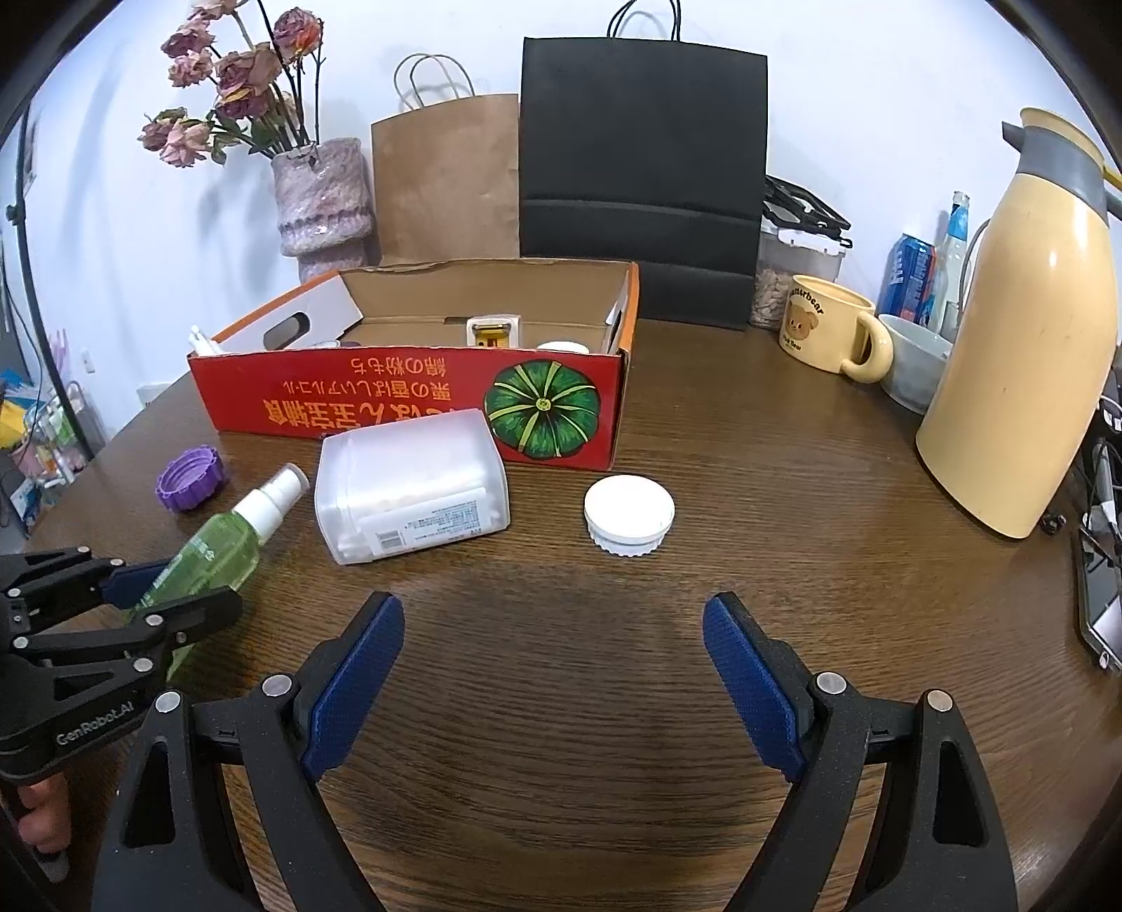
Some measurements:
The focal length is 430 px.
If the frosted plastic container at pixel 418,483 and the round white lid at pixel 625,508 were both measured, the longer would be the frosted plastic container.
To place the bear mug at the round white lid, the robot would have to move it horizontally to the left in the image.
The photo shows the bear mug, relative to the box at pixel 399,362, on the right.
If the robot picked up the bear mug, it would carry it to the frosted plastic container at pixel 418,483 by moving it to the left in the frame.
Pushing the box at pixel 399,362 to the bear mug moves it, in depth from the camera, farther
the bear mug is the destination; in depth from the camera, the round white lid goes farther
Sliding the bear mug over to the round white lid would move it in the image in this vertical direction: down.
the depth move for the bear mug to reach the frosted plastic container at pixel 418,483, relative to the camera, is closer
